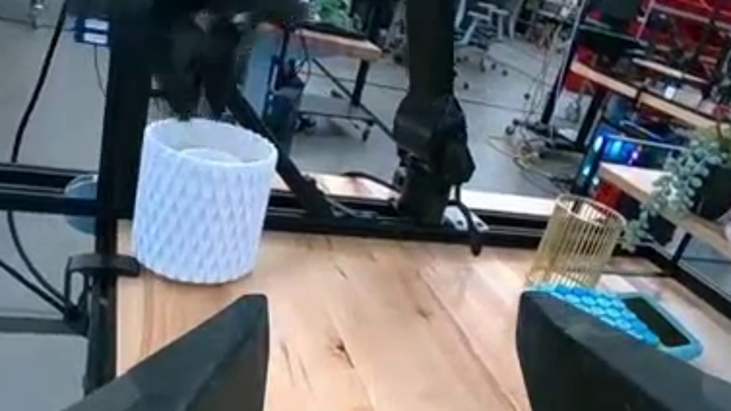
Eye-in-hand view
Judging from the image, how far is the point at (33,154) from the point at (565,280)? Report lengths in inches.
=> 88.4 in
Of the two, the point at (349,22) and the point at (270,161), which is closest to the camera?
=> The point at (270,161)
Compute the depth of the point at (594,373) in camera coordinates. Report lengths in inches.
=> 3.2 in
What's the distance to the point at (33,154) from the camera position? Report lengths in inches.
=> 93.8 in
